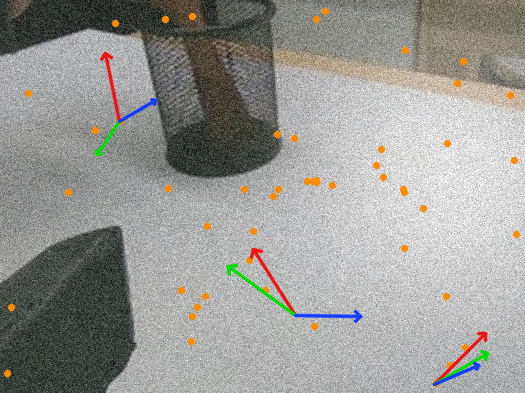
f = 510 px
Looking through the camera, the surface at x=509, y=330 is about 21.2 cm away.
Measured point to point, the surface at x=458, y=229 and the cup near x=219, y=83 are 16.4 cm apart.
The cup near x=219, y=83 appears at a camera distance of 31.6 cm.
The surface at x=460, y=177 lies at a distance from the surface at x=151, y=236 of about 19.5 cm.
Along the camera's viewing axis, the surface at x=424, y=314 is 22.6 cm out.
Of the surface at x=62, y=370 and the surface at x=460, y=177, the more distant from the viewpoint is the surface at x=460, y=177.
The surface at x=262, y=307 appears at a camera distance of 24.2 cm.
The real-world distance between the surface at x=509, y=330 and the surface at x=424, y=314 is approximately 3.7 cm.
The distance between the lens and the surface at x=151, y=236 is 29.9 cm.
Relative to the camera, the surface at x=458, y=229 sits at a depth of 27.6 cm.
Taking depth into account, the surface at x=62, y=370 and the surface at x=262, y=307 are 17.3 cm apart.
